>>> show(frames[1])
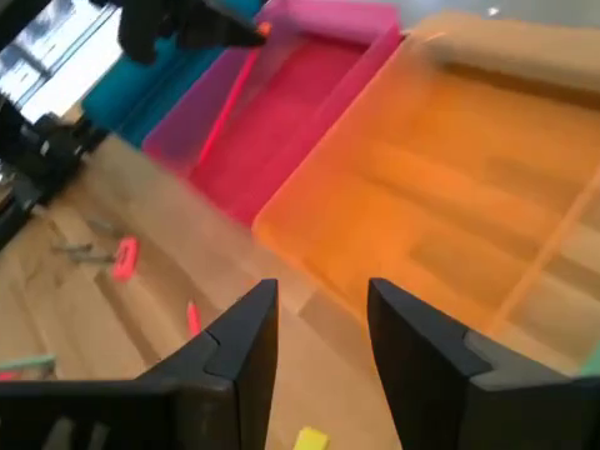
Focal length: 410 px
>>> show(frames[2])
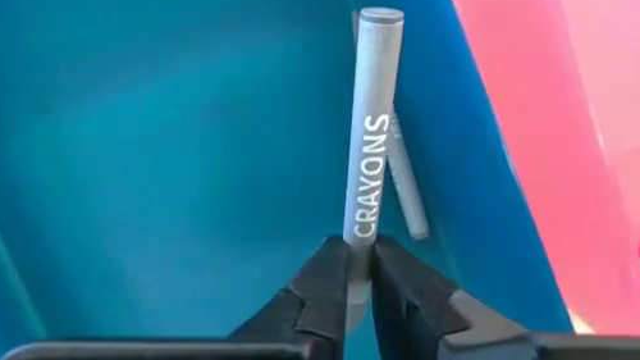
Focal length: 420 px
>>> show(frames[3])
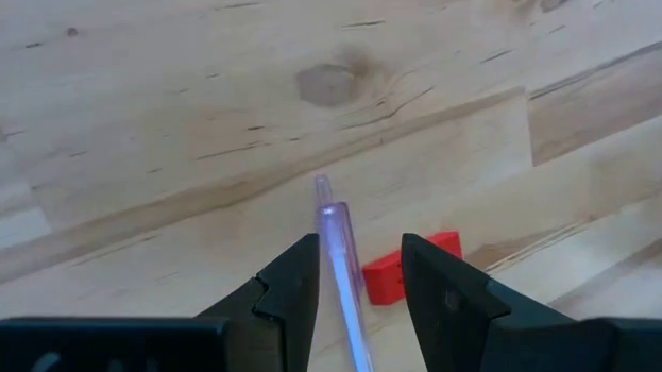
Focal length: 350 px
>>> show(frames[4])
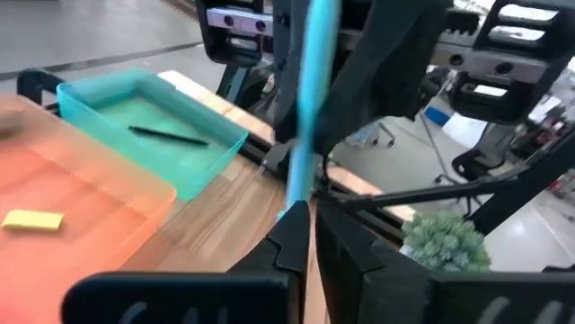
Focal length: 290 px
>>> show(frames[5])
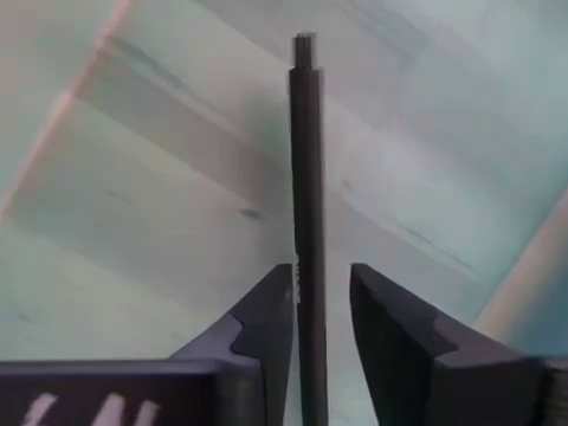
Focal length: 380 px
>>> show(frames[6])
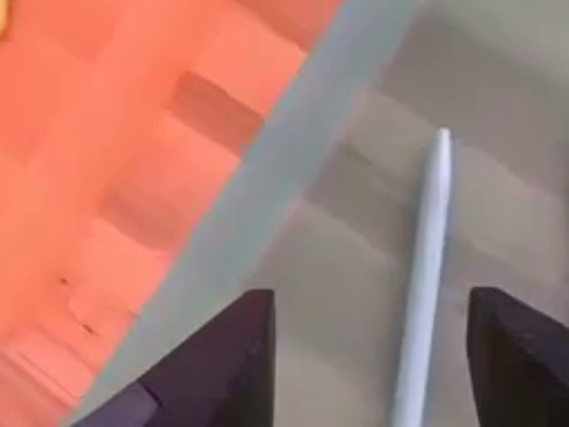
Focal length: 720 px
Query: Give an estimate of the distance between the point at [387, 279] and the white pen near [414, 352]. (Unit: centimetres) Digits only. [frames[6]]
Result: 2.5
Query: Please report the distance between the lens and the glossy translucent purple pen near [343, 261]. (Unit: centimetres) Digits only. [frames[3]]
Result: 14.5
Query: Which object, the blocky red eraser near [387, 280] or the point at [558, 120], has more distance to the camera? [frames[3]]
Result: point at [558, 120]
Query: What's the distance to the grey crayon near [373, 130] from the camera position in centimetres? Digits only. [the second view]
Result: 8.5
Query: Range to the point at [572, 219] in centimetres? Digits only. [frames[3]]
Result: 19.8
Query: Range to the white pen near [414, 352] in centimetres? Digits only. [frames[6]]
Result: 23.4
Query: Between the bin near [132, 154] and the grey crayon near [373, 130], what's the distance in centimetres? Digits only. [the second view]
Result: 11.8
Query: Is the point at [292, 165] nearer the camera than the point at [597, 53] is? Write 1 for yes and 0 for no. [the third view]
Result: 1
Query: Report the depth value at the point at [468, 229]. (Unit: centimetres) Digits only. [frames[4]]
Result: 47.4
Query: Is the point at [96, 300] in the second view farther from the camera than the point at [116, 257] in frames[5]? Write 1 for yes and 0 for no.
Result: 1
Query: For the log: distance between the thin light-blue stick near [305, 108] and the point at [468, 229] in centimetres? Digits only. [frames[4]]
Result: 47.6
